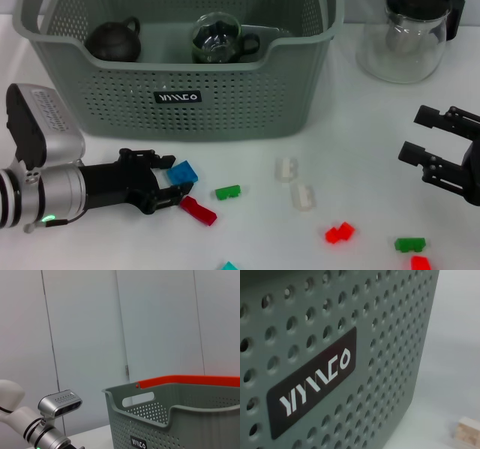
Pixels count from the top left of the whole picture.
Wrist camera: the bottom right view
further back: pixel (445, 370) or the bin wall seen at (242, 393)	pixel (445, 370)
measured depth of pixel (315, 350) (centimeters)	14.8
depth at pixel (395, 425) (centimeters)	28.0
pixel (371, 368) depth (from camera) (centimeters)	20.0
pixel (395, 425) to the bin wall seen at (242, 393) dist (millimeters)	174
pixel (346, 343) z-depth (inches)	6.6
